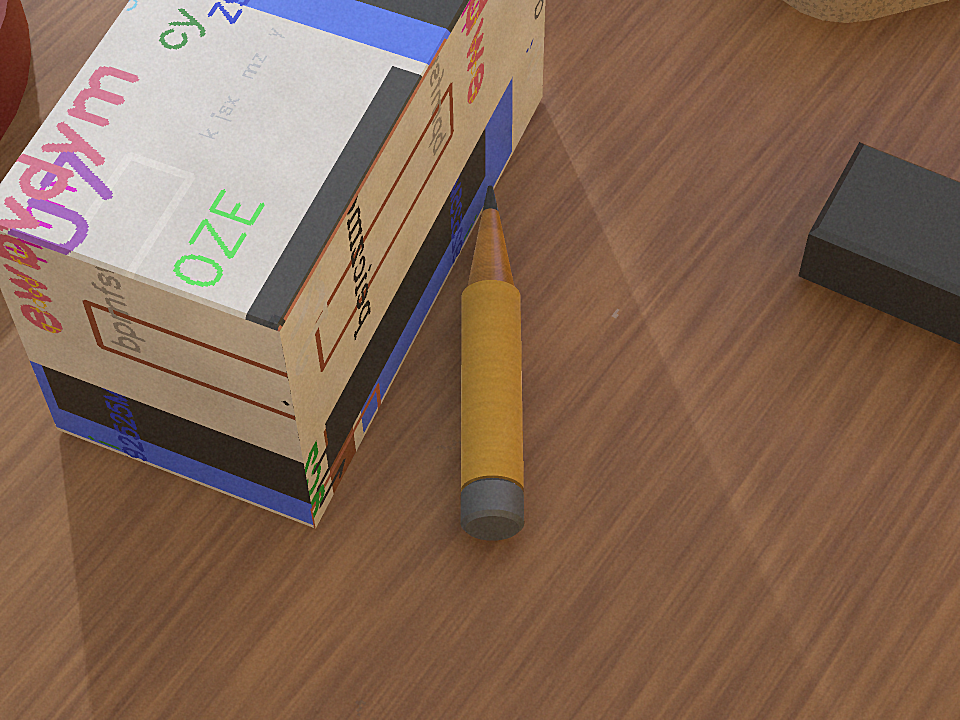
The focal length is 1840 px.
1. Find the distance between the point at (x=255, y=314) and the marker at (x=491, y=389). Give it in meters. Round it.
0.08 m
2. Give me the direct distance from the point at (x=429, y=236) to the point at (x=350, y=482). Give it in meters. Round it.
0.06 m
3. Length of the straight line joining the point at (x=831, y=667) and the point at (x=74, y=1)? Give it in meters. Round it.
0.25 m
